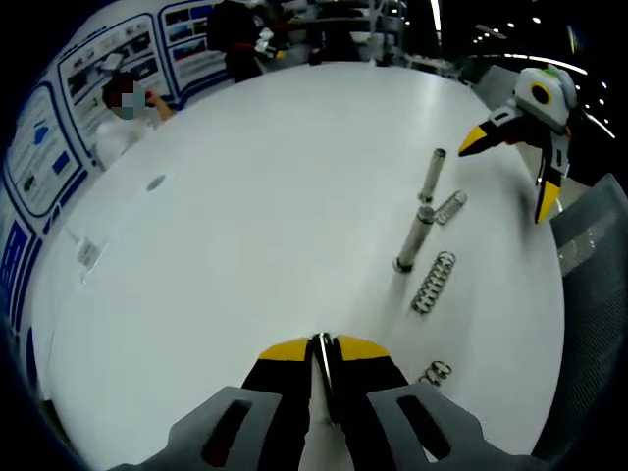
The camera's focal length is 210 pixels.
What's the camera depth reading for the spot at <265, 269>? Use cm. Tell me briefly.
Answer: Looks like 15.8 centimetres.
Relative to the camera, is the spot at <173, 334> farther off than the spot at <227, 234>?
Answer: no
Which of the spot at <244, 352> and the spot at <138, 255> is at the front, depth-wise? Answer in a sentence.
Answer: The closer one is the spot at <244, 352>.
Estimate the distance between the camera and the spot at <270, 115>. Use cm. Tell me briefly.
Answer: Somewhere near 36.7 centimetres.
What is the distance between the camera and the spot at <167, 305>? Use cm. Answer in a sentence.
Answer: It's roughly 14.1 centimetres from the lens.
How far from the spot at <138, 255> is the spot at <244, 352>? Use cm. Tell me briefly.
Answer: 17.9 centimetres
